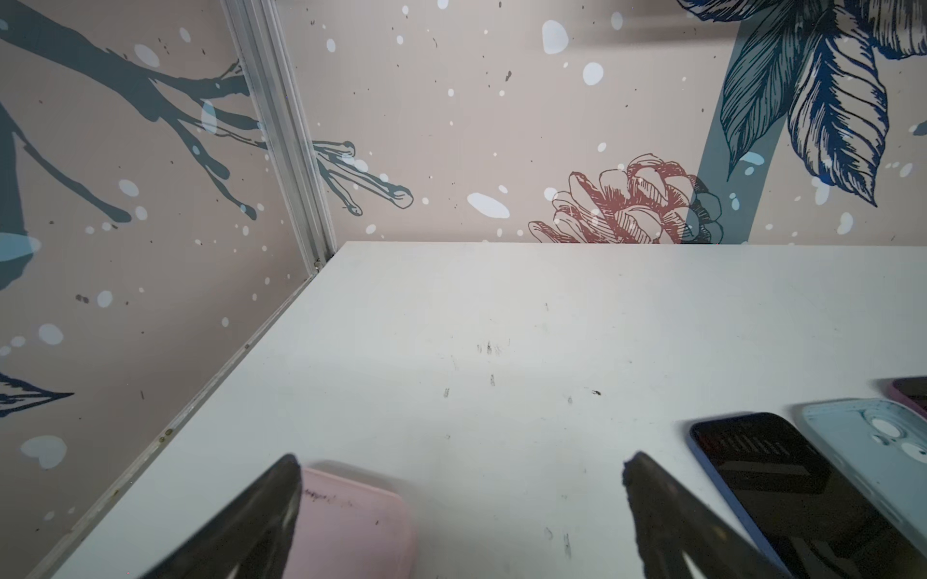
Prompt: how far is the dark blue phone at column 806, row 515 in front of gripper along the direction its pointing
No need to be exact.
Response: 5 cm

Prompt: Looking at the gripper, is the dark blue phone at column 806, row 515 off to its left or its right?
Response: right

